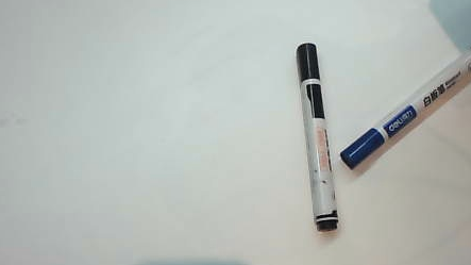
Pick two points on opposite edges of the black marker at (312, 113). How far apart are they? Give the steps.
Actual size ~ 14.3 cm
Opposite edges: (304, 44), (327, 231)
Apparent size = sqrt((327 - 304)**2 + (231 - 44)**2) = 188 px
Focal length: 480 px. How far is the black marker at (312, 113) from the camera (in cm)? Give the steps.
Distance = focal length * actual size / apparent size = 480 * 14.3 / 188 = 36.5 cm
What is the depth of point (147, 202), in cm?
34.5
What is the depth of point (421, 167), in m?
0.356
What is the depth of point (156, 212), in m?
0.342
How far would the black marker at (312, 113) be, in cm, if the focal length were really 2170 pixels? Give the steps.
Distance = focal length * actual size / apparent size = 2170 * 14.3 / 188 = 165.1 cm
